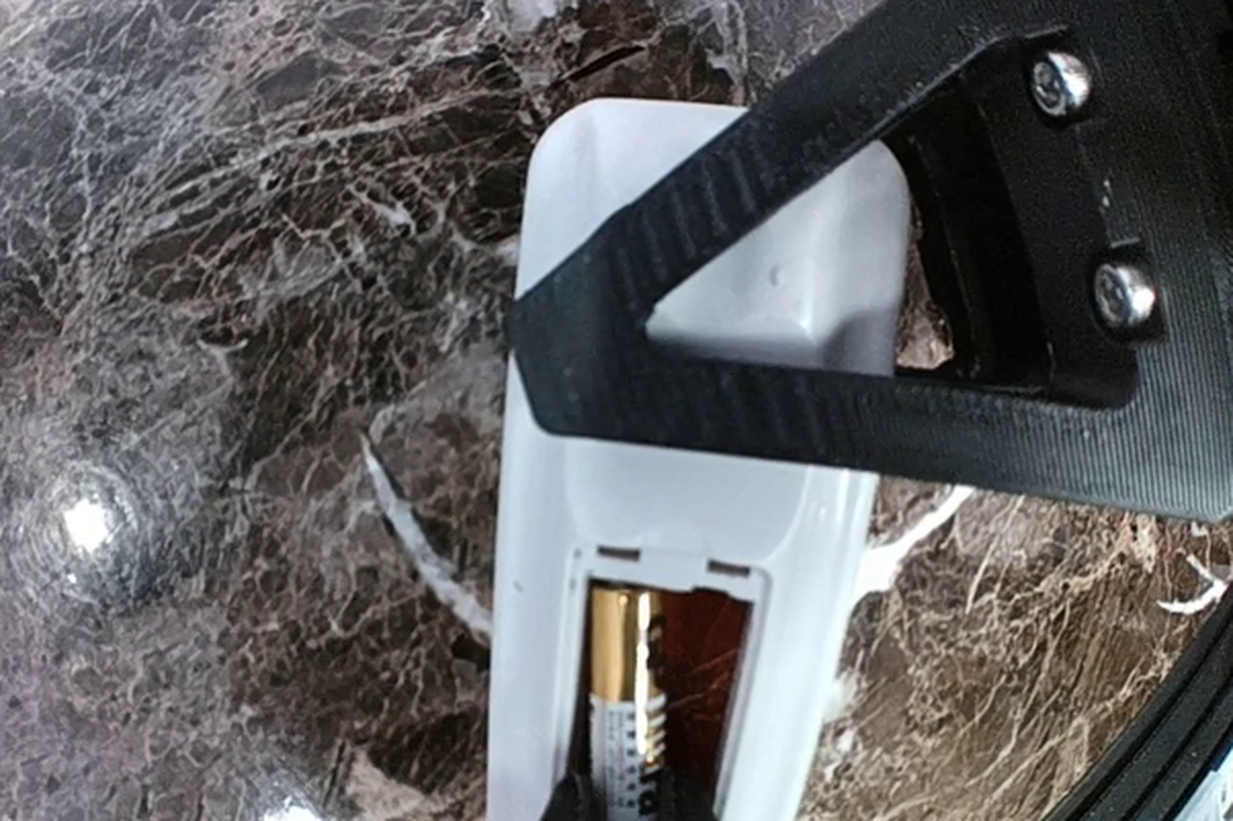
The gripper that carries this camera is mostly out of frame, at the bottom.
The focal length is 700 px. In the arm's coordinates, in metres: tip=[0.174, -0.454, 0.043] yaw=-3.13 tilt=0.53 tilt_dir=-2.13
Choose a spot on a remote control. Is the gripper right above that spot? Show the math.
Remote control: pixel (683, 502)
Where the gripper would land: (628, 802)
Gap right in the picture ≈ 0.003 m
Gap up in the picture ≈ 0.046 m
Picture right, in the arm's axes = (cos(yaw), sin(yaw)) = (cos(-3.13), sin(-3.13)) = (-1.000, -0.012)
Picture up, in the arm's axes = (-sin(yaw), cos(yaw)) = (0.012, -1.000)
Move = gap right × picture right + gap up × picture up = 0.003 × (-1.000, -0.012) + 0.046 × (0.012, -1.000) = (-0.002, -0.046) m
Target = tip + move = (0.174, -0.454) + (-0.002, -0.046) = (0.172, -0.500) m
Length of the move = √((-0.002)² + (-0.046)²) = 0.046 m
Lined up (within 0.02 m)? 0.046 ≥ 0.02, so no
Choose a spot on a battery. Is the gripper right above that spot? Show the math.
Battery: pixel (625, 725)
Where the gripper would land: (628, 802)
Gap right in the picture ≈ -0.003 m
Gap up in the picture ≈ 0.017 m
Picture right, in the arm's axes = (cos(yaw), sin(yaw)) = (cos(-3.13), sin(-3.13)) = (-1.000, -0.012)
Picture up, in the arm's axes = (-sin(yaw), cos(yaw)) = (0.012, -1.000)
Move = gap right × picture right + gap up × picture up = -0.003 × (-1.000, -0.012) + 0.017 × (0.012, -1.000) = (0.003, -0.017) m
Target = tip + move = (0.174, -0.454) + (0.003, -0.017) = (0.177, -0.471) m
Length of the move = √(0.003² + (-0.017)²) = 0.017 m
Lined up (within 0.02 m)? 0.017 < 0.02, so yes
